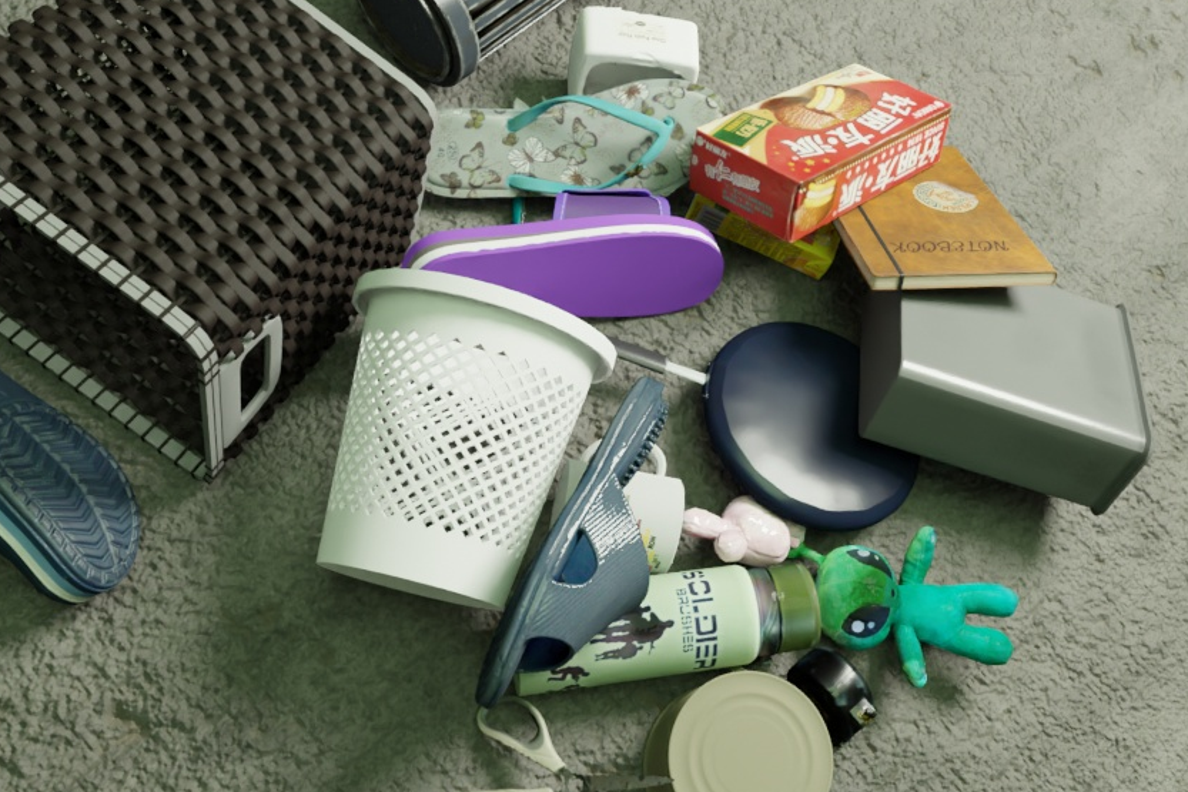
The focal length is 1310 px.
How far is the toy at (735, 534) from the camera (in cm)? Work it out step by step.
Opposite edges: (690, 507), (782, 562)
Actual span ≈ 8.5 cm
Apparent span = √((782 - 690)² + (562 - 507)²) = 107 px
Distance = focal length · actual span / apparent span = 1310 · 8.5 / 107 = 104.1 cm
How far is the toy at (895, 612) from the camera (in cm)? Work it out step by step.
Opposite edges: (818, 605), (1018, 605)
Actual span ≈ 16.0 cm
Apparent span = 1018 - 818 = 200 px
Distance = focal length · actual span / apparent span = 1310 · 16.0 / 200 = 104.8 cm
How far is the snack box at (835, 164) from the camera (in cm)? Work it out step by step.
Opposite edges: (709, 201), (947, 102)
Actual span ≈ 22.4 cm
Apparent span = √((947 - 709)² + (201 - 102)²) = 258 px
Distance = focal length · actual span / apparent span = 1310 · 22.4 / 258 = 113.7 cm
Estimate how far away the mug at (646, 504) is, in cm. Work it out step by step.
Opposite edges: (552, 506), (685, 506)
Actual span ≈ 10.3 cm
Apparent span = 685 - 552 = 133 px
Distance = focal length · actual span / apparent span = 1310 · 10.3 / 133 = 101.5 cm
